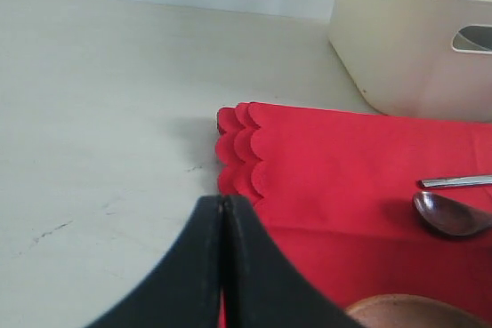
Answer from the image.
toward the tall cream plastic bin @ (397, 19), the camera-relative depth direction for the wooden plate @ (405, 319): farther
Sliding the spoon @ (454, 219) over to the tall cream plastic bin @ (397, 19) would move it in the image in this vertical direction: up.
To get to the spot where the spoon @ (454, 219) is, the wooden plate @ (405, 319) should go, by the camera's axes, 67 mm to the right, 46 mm up and 70 mm forward.
